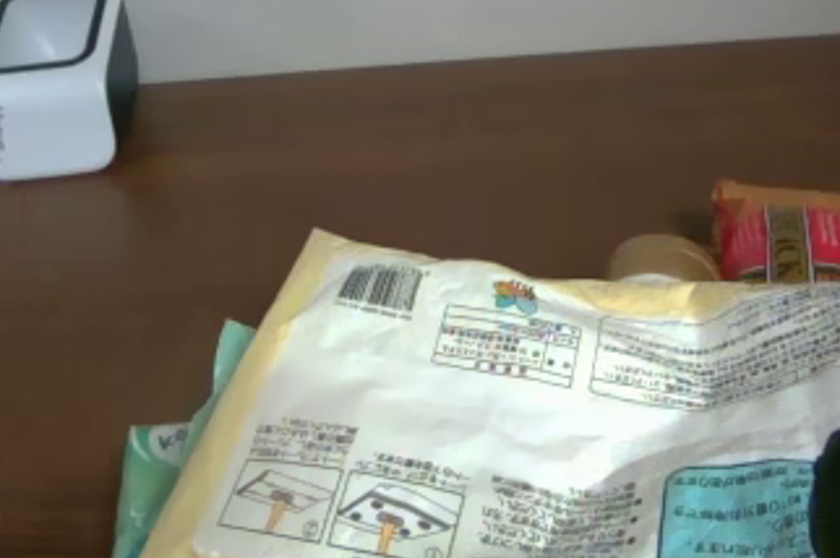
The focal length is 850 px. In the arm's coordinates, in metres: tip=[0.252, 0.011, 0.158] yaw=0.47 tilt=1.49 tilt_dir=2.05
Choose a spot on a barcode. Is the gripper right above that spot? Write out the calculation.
Barcode: at (382, 293)
Going straight down, the gripper lands: below the image
Offset right in the image: about -0.013 m
Offset up in the image: about 0.147 m
Image right, in the arm's axes = (cos(yaw), sin(yaw)) = (cos(0.47), sin(0.47)) = (0.892, 0.453)
Image up, in the arm's axes = (-sin(yaw), cos(yaw)) = (-0.453, 0.892)
Move = offset right * image right + offset up * image up = -0.013 * (0.892, 0.453) + 0.147 * (-0.453, 0.892) = (-0.078, 0.125) m
Goal = tip + move = (0.252, 0.011) + (-0.078, 0.125) = (0.174, 0.136) m
Length of the move = sqrt((-0.078)^2 + 0.125^2) = 0.147 m
Lined up (within 0.02 m)? 0.147 >= 0.02, so no
